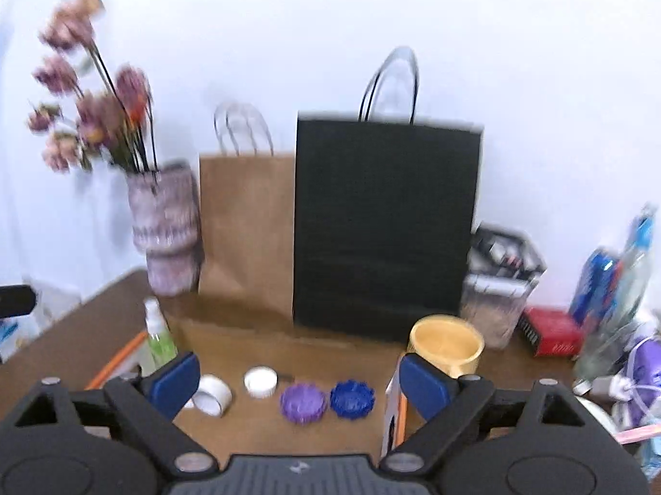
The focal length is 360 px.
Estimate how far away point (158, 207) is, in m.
0.593
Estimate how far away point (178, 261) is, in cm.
66.2
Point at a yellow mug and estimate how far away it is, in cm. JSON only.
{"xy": [446, 341], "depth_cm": 43.9}
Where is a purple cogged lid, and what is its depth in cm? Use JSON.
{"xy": [304, 404], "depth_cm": 40.0}
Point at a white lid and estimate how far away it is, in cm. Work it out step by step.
Location: (261, 380)
Endpoints: (244, 382), (277, 382)
Size in pixels = 277 − 244 = 33 px
True size ≈ 4.2 cm
Distance from the camera = focal length × true size / size in pixels = 360 × 4.2 / 33 = 45.8 cm
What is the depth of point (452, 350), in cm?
43.3
